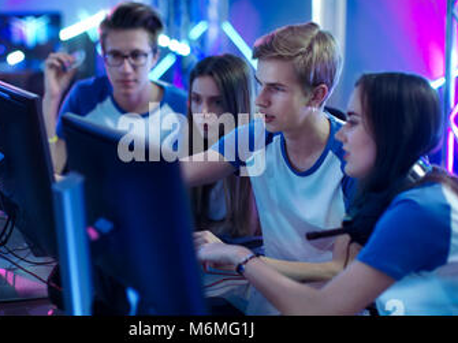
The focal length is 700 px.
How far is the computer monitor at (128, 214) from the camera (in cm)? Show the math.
Edge pixels: (63, 116), (205, 313)
Actual size ≈ 36.8 cm
Size in pixels = √((205 − 63)² + (313 − 116)²) = 243 px
Distance = focal length × actual size ÷ size in pixels = 700 × 36.8 ÷ 243 = 106.0 cm
